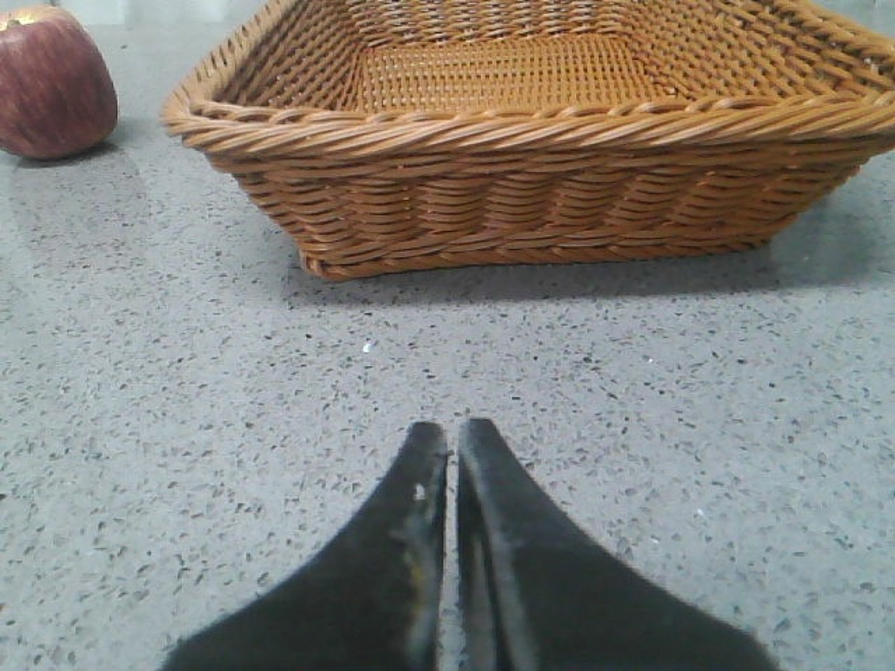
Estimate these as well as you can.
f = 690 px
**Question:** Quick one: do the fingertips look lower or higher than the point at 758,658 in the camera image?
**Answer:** Higher

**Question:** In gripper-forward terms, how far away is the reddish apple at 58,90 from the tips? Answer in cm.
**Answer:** ~24.7 centimetres

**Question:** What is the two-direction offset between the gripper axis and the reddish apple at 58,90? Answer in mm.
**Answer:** Left 180 millimetres, up 53 millimetres

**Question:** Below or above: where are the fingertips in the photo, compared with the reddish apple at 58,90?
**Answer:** Below

